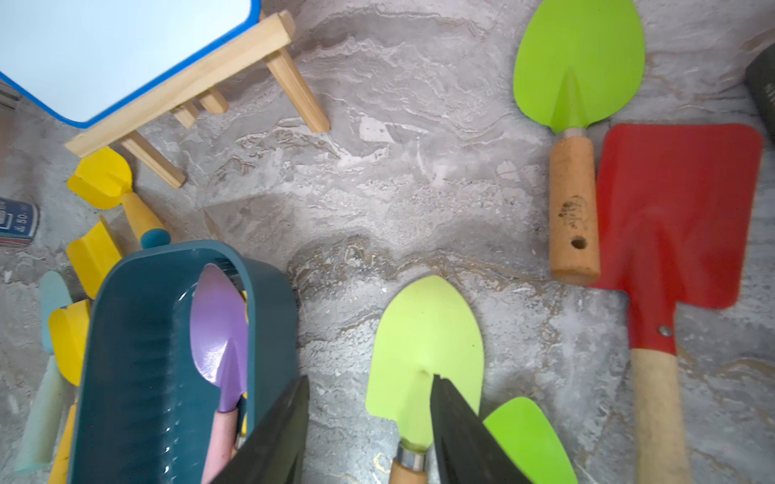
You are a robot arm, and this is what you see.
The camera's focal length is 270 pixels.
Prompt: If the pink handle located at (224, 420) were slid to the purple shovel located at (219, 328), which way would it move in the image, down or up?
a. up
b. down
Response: a.

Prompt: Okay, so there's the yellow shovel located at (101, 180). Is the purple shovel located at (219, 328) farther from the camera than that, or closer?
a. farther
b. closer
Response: b.

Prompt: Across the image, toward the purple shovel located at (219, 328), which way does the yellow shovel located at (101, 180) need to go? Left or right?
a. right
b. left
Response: a.

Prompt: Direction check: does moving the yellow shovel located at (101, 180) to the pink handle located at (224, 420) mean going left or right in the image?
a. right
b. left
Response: a.

